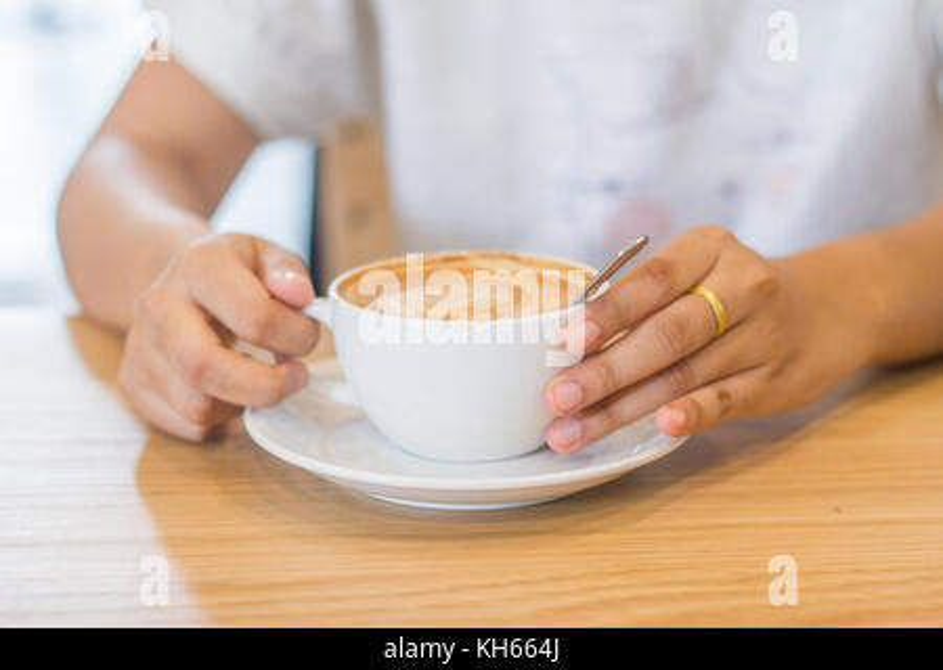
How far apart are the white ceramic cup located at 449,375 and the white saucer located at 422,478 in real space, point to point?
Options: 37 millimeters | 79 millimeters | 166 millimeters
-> 37 millimeters
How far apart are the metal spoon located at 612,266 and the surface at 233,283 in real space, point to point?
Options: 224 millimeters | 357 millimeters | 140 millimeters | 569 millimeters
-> 140 millimeters
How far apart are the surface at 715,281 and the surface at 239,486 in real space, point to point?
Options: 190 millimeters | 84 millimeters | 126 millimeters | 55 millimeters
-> 190 millimeters
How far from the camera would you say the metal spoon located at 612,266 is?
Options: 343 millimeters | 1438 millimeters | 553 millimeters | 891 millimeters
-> 553 millimeters
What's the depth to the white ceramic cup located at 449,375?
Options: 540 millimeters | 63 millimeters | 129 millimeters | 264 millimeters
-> 540 millimeters
